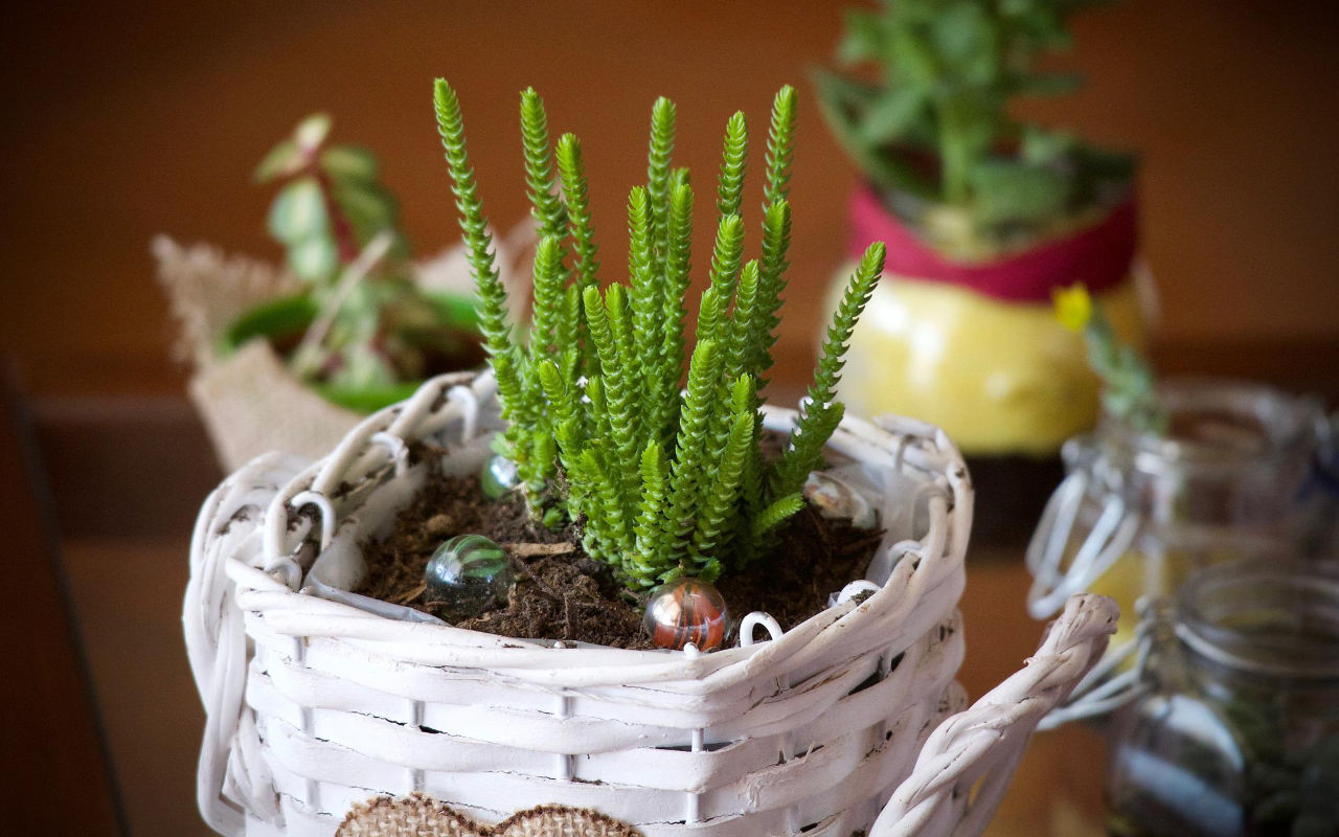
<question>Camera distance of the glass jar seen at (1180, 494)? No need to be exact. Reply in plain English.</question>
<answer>Its depth is about 50 cm.</answer>
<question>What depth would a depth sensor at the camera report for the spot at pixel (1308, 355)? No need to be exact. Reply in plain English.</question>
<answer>Approximately 58 cm.</answer>
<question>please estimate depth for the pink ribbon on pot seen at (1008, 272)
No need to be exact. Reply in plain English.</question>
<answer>About 54 cm.</answer>
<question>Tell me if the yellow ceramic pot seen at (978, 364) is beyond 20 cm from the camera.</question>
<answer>yes</answer>
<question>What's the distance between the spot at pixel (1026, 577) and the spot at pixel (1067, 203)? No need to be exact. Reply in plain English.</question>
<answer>My estimate is 12 cm.</answer>
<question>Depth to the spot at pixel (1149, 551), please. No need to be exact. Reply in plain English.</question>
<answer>It's roughly 50 cm from the lens.</answer>
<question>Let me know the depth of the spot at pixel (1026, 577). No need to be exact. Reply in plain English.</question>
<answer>49 cm from the camera.</answer>
